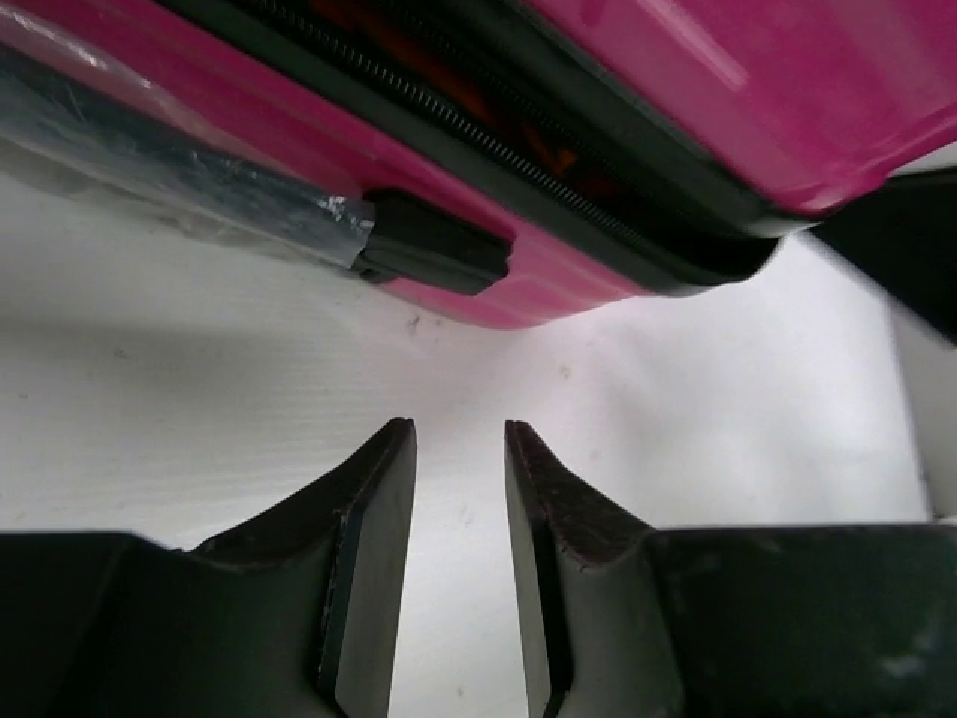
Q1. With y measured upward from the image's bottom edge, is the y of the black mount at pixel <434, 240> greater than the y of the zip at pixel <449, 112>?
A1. no

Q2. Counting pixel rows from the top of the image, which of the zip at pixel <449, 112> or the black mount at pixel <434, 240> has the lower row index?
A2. the zip

